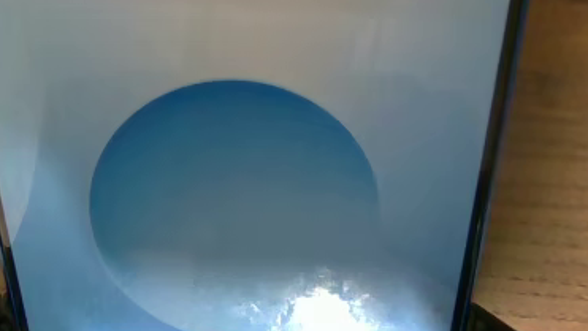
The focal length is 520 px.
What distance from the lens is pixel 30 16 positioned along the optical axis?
0.07 metres

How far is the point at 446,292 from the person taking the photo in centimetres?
8.7

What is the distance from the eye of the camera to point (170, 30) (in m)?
0.07

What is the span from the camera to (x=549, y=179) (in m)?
0.09

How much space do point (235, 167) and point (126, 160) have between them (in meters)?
0.02

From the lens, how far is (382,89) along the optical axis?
73 millimetres

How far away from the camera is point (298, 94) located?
0.236 feet

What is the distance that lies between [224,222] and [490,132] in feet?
0.14

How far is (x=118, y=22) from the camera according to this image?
0.07m

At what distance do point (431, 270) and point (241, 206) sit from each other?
0.03 meters

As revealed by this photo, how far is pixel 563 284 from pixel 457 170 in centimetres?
3.8

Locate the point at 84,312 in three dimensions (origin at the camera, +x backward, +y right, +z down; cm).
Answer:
(-8.4, -3.5, 2.5)

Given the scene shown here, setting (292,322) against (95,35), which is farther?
(292,322)

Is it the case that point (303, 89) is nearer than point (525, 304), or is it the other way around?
point (303, 89)

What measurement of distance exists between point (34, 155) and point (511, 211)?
7.8 cm

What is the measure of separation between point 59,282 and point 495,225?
7.4 cm

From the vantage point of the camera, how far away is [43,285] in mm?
81

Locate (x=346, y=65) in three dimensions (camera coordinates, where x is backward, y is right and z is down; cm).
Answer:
(-7.1, 0.7, -1.4)

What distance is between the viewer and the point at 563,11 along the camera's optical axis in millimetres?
78

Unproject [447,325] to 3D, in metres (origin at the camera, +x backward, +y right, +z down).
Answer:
(-0.090, 0.025, 0.027)
